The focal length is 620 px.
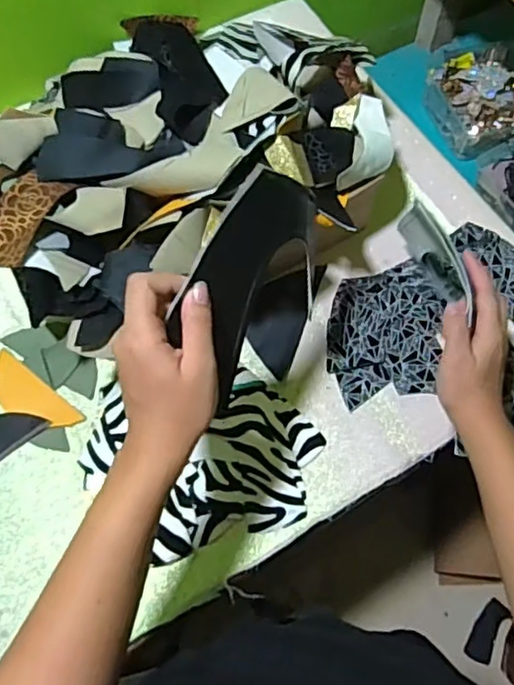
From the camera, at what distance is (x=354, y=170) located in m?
0.553

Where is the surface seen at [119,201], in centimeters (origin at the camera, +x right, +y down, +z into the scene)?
(-11.5, -12.0, 52.5)

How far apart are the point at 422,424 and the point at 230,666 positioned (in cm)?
33.1

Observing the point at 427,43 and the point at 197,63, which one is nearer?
the point at 197,63

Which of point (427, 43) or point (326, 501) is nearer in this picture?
point (326, 501)

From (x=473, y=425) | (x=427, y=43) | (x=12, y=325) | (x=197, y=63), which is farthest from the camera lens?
(x=427, y=43)

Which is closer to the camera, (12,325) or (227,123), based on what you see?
(227,123)

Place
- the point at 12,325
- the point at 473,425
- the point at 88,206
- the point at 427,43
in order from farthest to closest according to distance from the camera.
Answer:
the point at 427,43 > the point at 12,325 > the point at 88,206 > the point at 473,425

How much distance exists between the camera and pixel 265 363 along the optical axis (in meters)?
0.633

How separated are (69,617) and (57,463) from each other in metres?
0.260

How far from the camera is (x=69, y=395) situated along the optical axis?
2.045ft

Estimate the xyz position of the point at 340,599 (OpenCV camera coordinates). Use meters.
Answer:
(0.243, 0.735, 1.808)

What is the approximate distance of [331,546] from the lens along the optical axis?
1.837 m

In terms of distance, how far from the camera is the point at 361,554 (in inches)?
70.79

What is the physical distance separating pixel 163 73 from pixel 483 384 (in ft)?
1.290

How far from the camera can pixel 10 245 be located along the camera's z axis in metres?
0.513

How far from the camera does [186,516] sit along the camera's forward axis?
57.0 centimetres

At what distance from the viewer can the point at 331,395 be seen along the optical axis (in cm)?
62.0

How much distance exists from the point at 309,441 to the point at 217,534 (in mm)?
119

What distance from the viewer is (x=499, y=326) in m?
0.484

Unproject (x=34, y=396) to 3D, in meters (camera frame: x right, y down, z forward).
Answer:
(-0.213, 0.050, 0.618)

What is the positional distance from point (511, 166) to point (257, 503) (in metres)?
0.570

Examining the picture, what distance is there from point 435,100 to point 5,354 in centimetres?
69.2
